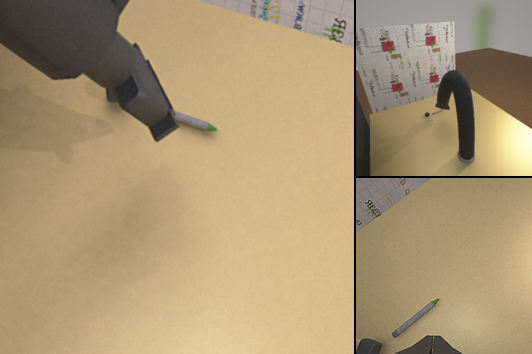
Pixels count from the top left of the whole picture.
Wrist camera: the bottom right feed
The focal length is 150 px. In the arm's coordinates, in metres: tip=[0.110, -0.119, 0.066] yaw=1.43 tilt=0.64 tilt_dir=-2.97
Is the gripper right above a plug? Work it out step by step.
Plug: at (366, 348)
Spot straight below the gripper: (444, 338)
Error right in the image: about -0.105 m
Error up in the image: about -0.017 m
Image right, in the arm's axes = (cos(yaw), sin(yaw)) = (cos(1.43), sin(1.43)) = (0.140, 0.990)
Image up, in the arm's axes = (-sin(yaw), cos(yaw)) = (-0.990, 0.140)
Move = error right * image right + error up * image up = -0.105 * (0.140, 0.990) + (-0.017) * (-0.990, 0.140) = (0.002, -0.106) m
Target = tip + move = (0.110, -0.119) + (0.002, -0.106) = (0.112, -0.225) m
Distance to move = sqrt(0.002^2 + (-0.106)^2) = 0.106 m
Lined up (within 0.02 m)? 0.106 >= 0.02, so no
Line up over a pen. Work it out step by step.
Pen: at (414, 318)
Spot straight below the gripper: (444, 338)
Error right in the image: about -0.043 m
Error up in the image: about 0.026 m
Image right, in the arm's axes = (cos(yaw), sin(yaw)) = (cos(1.43), sin(1.43)) = (0.140, 0.990)
Image up, in the arm's axes = (-sin(yaw), cos(yaw)) = (-0.990, 0.140)
Move = error right * image right + error up * image up = -0.043 * (0.140, 0.990) + 0.026 * (-0.990, 0.140) = (-0.032, -0.039) m
Target = tip + move = (0.110, -0.119) + (-0.032, -0.039) = (0.078, -0.158) m
Distance to move = sqrt((-0.032)^2 + (-0.039)^2) = 0.050 m
Lined up to begin with (within 0.02 m)? 0.050 >= 0.02, so no
